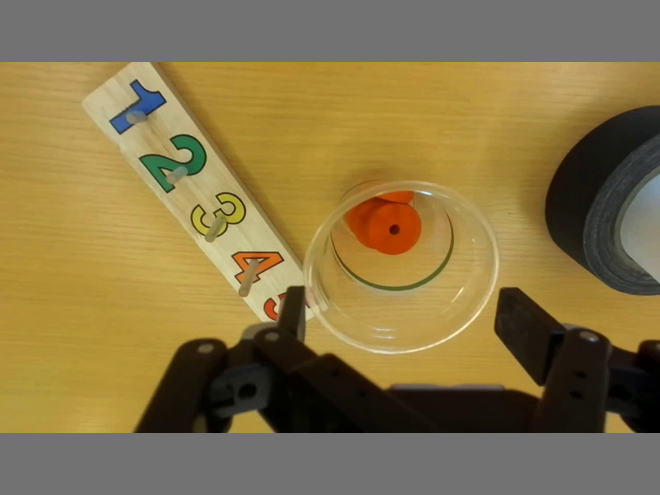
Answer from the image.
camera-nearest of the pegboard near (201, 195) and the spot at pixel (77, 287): pegboard near (201, 195)
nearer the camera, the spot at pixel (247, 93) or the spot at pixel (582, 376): spot at pixel (582, 376)
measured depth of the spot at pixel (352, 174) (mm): 270
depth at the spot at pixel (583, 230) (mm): 244
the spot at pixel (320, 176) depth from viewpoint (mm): 271
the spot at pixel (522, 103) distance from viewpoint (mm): 251
